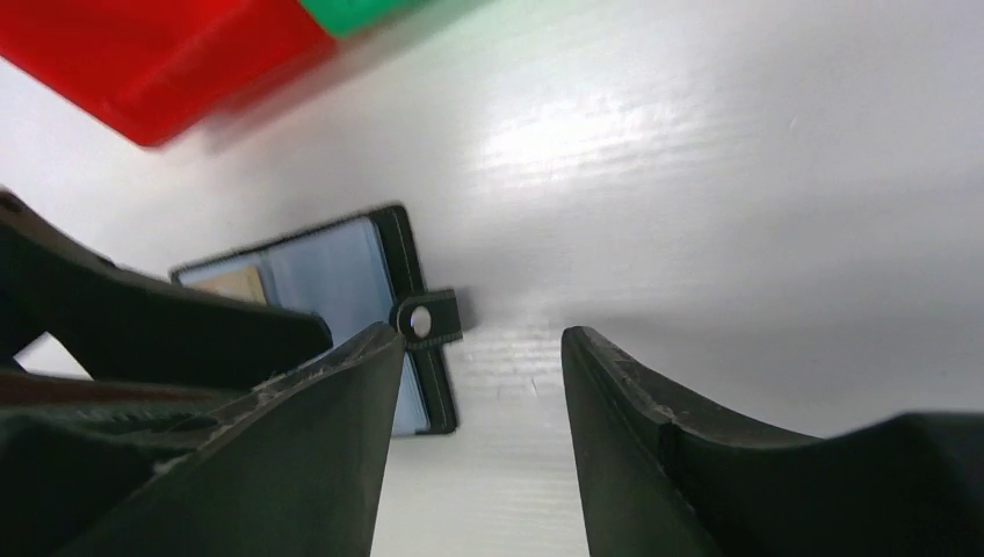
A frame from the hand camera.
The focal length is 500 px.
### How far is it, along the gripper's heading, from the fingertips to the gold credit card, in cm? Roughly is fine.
8

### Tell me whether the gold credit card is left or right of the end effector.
left

